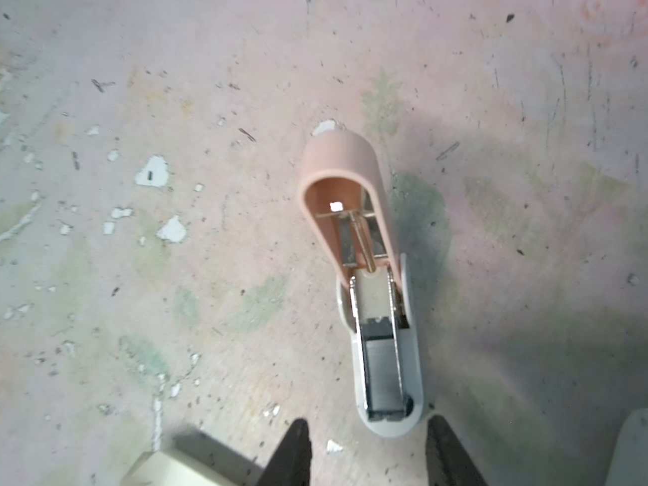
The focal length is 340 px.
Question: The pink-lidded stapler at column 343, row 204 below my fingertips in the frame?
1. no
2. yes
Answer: 1.

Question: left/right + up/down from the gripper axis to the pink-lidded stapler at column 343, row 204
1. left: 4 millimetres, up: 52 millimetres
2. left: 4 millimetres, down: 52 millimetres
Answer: 1.

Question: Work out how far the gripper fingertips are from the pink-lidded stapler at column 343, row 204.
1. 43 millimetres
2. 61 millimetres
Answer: 2.

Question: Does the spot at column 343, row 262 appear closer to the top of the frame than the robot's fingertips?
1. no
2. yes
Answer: 2.

